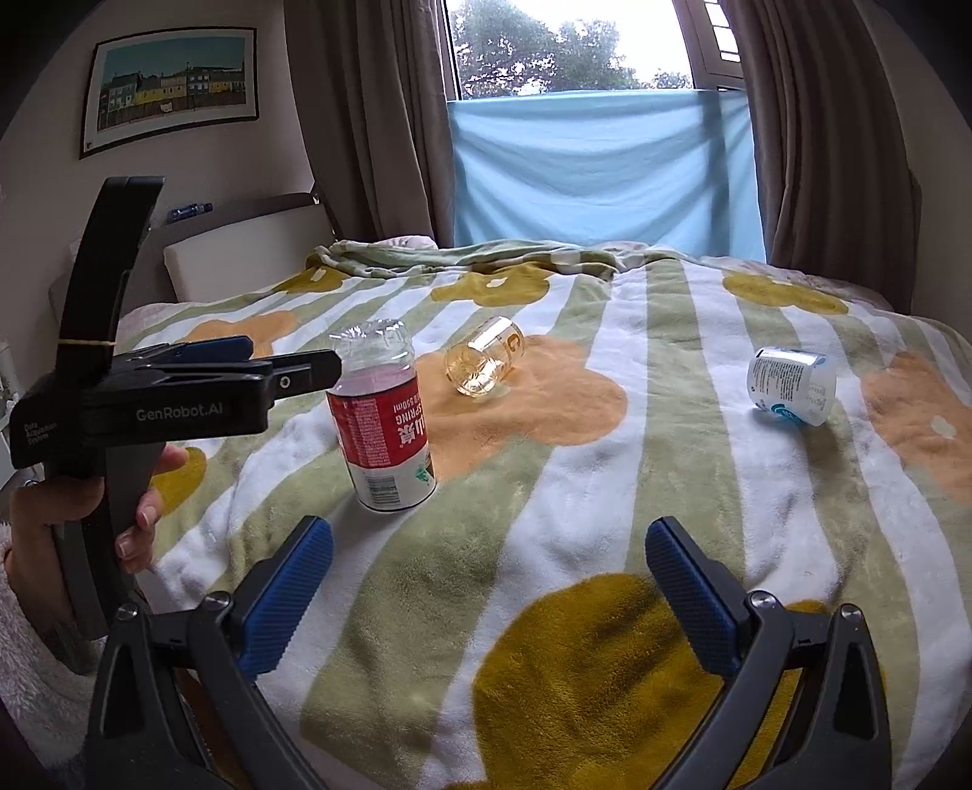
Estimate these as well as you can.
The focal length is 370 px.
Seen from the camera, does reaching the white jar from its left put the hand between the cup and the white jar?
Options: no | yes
yes
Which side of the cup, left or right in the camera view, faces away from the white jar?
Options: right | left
left
